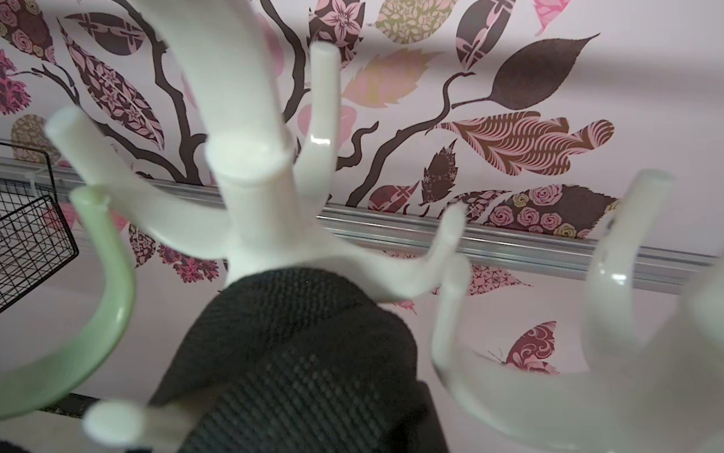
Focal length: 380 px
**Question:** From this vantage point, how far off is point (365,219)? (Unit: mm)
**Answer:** around 437 millimetres

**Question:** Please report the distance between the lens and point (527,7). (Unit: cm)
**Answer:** around 30 centimetres

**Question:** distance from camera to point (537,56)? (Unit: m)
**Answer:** around 0.32 metres

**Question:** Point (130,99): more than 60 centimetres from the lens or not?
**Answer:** no

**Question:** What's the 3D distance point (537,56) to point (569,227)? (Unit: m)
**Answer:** around 0.18 metres

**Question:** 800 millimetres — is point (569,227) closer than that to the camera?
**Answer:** yes

